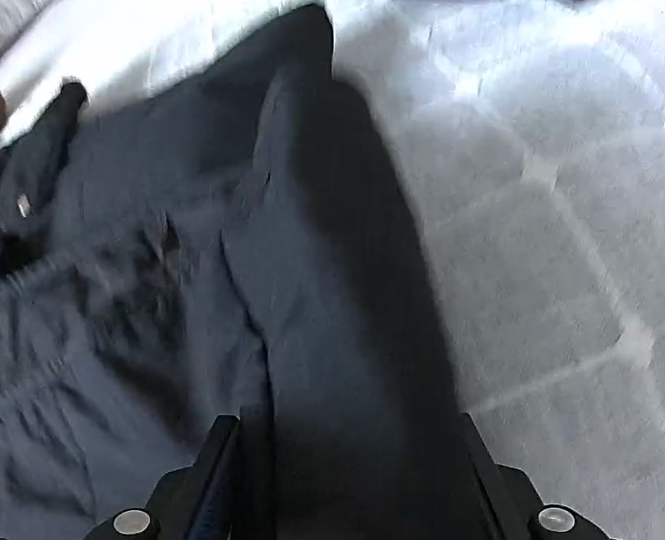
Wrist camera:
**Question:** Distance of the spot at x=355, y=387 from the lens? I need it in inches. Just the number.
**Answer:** 4.2

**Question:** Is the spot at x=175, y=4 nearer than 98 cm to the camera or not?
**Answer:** Yes.

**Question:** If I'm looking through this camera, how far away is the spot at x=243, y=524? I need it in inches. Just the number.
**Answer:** 3.9

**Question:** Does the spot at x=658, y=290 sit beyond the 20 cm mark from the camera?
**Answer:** No.

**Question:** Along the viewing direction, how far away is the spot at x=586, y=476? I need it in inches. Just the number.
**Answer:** 5.2

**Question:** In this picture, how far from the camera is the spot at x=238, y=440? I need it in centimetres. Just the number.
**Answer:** 10.8

